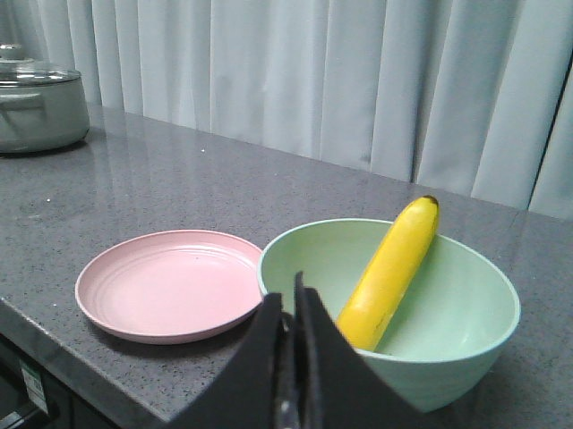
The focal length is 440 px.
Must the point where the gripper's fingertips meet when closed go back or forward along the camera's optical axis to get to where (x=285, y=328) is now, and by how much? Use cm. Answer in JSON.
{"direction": "back", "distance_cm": 2.3}

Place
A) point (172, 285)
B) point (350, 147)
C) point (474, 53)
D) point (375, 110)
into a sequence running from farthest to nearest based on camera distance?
point (350, 147) > point (375, 110) > point (474, 53) > point (172, 285)

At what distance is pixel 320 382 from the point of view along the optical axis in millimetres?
73

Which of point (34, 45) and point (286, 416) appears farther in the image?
point (34, 45)

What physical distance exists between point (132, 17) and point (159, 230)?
30.22 inches

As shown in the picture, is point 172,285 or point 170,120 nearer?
point 172,285

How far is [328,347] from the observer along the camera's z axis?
0.276 ft

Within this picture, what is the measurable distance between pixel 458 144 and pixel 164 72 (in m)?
0.75

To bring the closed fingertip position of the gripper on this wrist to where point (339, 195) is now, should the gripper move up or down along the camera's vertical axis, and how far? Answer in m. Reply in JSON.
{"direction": "up", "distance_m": 0.047}

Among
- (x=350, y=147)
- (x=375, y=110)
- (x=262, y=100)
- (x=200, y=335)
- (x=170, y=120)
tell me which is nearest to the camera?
(x=200, y=335)

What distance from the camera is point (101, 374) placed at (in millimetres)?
367

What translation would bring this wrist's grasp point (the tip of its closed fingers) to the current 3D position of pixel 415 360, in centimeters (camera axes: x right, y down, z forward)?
(7.5, 6.0, 14.5)

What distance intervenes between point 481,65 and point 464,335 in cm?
50.3

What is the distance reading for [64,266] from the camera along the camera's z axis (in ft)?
1.69

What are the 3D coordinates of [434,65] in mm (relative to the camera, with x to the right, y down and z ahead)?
(258, -238, 760)

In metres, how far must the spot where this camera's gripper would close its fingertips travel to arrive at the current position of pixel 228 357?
0.30

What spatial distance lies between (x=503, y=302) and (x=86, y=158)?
31.20 inches

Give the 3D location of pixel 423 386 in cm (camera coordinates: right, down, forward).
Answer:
(8.7, 11.3, 27.6)

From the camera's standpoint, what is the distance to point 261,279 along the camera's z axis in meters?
0.34

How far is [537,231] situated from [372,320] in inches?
16.87

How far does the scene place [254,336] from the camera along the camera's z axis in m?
0.09

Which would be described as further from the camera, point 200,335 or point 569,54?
point 569,54

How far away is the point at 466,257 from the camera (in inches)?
15.59

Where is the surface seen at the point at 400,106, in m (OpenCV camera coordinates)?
(0.211, -0.176, 0.799)

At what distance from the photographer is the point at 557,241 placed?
0.64 m

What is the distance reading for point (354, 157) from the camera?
2.917 feet

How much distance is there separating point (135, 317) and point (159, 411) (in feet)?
0.38
